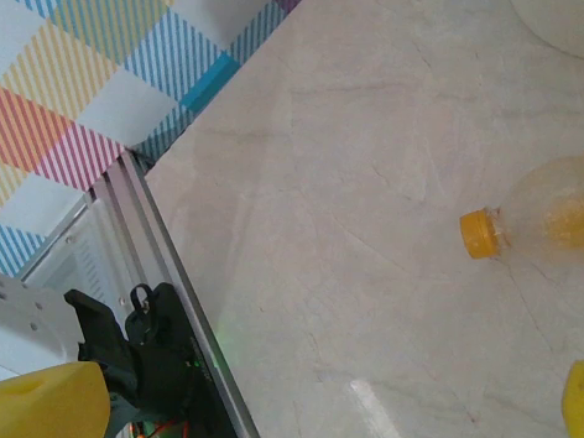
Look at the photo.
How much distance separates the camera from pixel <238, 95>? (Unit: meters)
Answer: Estimated at 0.539 m.
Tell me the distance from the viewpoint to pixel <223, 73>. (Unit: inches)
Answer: Roughly 24.6 in from the viewpoint.
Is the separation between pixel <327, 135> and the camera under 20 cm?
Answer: No.
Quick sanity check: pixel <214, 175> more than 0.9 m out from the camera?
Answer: No.
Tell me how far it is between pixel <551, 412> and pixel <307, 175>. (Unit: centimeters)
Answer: About 26.7 cm, straight-line.
